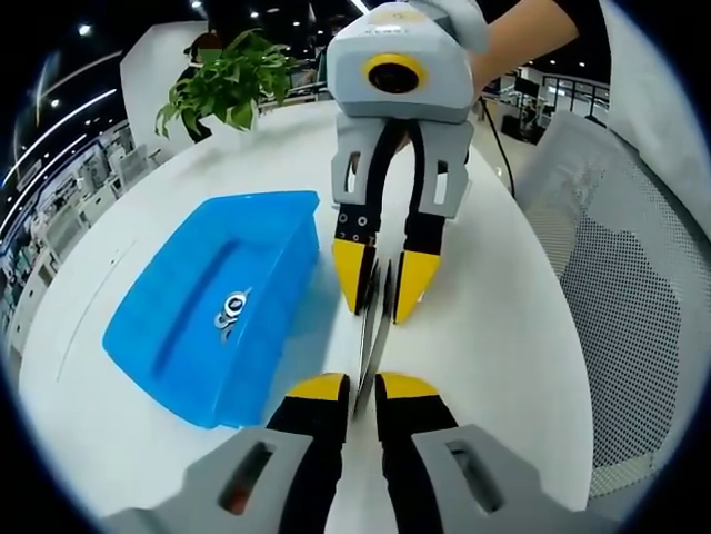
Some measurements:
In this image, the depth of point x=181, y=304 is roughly 155 mm.
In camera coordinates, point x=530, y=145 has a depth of 3452 mm.
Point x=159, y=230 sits 262 mm from the camera.
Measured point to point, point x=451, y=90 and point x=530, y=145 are 5498 mm apart.
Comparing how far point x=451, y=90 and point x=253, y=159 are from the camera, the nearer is point x=451, y=90.
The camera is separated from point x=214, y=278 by 181 mm.
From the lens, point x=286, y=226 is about 190 mm away.
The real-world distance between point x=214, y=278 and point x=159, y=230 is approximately 211 mm.
